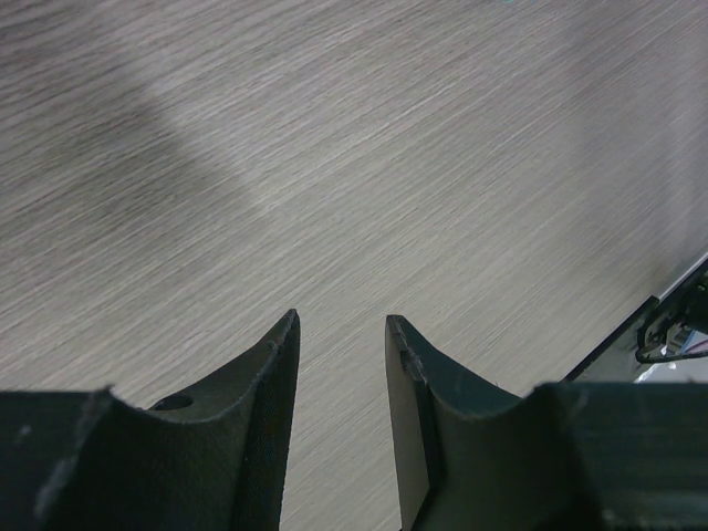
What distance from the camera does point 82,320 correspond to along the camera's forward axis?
0.18 metres

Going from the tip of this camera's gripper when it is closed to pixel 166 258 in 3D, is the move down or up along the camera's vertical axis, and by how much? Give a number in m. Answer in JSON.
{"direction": "up", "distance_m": 0.023}

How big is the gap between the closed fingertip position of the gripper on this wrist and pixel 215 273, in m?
0.09

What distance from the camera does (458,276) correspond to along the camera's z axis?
30.1 cm

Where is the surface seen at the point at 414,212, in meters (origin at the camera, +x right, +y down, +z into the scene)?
(0.035, -0.033, 0.259)

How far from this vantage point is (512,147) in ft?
0.93

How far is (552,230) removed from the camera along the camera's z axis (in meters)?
0.34

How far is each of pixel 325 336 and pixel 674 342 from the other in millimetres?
507

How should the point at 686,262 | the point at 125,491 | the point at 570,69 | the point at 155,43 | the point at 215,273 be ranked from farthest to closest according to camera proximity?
the point at 686,262, the point at 570,69, the point at 215,273, the point at 155,43, the point at 125,491

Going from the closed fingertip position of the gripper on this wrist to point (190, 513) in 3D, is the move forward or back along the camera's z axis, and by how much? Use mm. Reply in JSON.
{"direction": "back", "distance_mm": 96}

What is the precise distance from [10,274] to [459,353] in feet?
0.91

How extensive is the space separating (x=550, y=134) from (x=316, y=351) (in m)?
0.22

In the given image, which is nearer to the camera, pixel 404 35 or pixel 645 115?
pixel 404 35

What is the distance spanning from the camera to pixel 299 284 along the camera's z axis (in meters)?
0.23

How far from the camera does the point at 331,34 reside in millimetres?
195

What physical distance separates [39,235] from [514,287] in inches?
12.00

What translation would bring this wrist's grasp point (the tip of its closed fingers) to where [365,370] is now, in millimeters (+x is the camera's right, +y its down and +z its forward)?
(10, 49, 136)

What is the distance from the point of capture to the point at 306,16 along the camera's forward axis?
0.19 m

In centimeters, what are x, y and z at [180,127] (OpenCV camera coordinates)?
(-7.1, -5.7, 17.7)

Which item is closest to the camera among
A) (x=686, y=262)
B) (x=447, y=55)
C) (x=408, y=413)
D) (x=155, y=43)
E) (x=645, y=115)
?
(x=408, y=413)

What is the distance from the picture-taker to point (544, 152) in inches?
11.89

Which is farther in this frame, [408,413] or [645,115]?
[645,115]

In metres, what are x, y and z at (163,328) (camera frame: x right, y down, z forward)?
(-0.090, 0.028, 0.203)

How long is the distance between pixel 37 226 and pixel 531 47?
0.28 metres

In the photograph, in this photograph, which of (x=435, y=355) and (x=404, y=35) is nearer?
(x=435, y=355)

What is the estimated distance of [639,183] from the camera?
0.39 metres

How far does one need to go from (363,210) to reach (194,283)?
96mm
